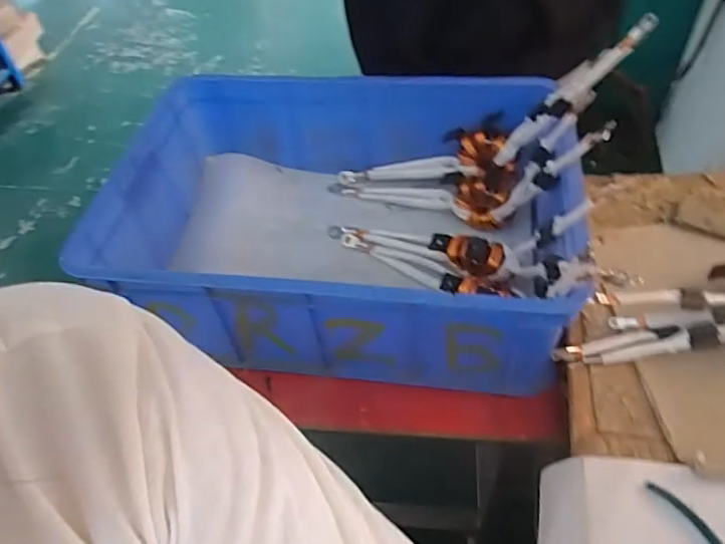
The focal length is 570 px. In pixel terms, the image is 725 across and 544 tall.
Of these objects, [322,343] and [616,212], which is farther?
[616,212]

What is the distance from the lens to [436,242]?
31.82 inches

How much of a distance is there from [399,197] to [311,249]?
176 millimetres

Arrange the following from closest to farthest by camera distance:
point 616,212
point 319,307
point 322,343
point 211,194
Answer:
1. point 319,307
2. point 322,343
3. point 616,212
4. point 211,194

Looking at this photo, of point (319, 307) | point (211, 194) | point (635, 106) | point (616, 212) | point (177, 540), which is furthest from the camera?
point (635, 106)

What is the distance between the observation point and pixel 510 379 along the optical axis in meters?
0.721

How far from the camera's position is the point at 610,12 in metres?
0.965

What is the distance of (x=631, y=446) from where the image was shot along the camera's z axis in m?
0.628

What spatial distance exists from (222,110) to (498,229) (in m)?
0.509

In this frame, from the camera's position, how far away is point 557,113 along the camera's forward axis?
0.790 m

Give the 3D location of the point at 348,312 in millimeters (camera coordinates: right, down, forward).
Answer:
(-16, 48, 671)

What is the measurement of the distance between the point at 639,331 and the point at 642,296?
2.04 inches

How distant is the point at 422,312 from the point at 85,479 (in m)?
0.483

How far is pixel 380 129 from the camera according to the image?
948 mm

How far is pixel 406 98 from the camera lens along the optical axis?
890 mm

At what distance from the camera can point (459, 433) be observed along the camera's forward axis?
2.378ft

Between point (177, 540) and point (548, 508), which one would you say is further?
point (548, 508)

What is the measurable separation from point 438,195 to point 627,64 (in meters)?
1.322

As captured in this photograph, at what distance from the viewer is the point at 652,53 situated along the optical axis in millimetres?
1805

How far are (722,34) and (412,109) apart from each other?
1142 millimetres

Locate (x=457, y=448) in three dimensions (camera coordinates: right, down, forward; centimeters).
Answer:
(14.7, 27.3, 87.9)

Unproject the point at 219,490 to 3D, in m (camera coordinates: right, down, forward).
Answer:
(-0.050, 0.076, 0.197)
